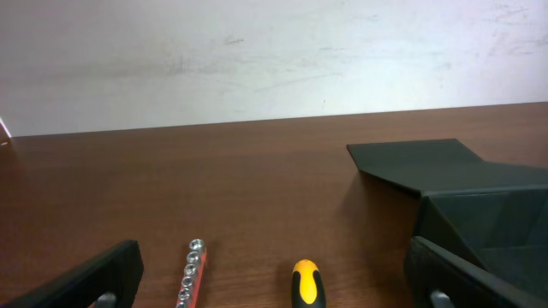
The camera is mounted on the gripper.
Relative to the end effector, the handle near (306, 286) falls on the right.
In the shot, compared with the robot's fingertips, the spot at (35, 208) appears higher.
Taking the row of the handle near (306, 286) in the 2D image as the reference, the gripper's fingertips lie above it.
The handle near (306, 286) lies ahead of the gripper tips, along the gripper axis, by 9 cm.
